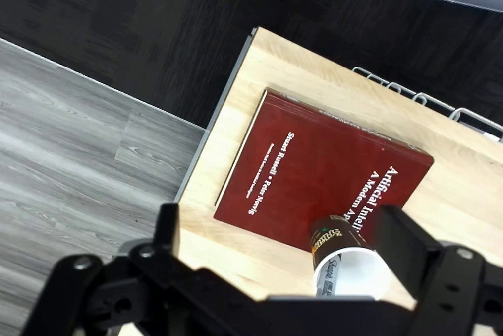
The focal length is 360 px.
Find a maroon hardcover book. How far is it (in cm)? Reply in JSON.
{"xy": [319, 168], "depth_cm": 49.4}
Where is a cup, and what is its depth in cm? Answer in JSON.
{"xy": [352, 273], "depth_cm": 48.9}
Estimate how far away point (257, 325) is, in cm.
7.6
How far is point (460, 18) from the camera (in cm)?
121.1
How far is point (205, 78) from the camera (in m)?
1.33
